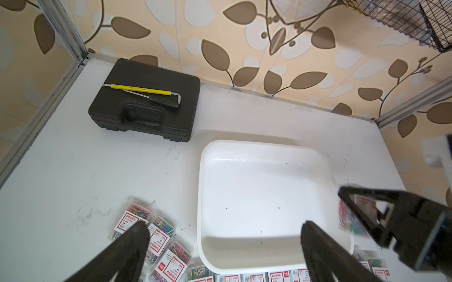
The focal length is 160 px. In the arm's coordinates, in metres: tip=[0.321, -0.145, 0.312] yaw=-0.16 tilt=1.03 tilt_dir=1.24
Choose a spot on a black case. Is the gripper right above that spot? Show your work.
Black case: pixel (121, 111)
Spot straight below the gripper: (188, 237)
Offset right in the picture: about -0.188 m
Offset up in the picture: about 0.239 m
Picture right, in the arm's axes = (cos(yaw), sin(yaw)) = (cos(-0.16), sin(-0.16)) = (0.987, -0.159)
Picture up, in the arm's axes = (-sin(yaw), cos(yaw)) = (0.159, 0.987)
Move = offset right * picture right + offset up * picture up = -0.188 * (0.987, -0.159) + 0.239 * (0.159, 0.987) = (-0.148, 0.266) m
New position = tip + move = (0.321, -0.145) + (-0.148, 0.266) = (0.173, 0.121) m
Length of the move = sqrt((-0.148)^2 + 0.266^2) = 0.304 m
Lined up (within 0.02 m)? 0.304 >= 0.02, so no
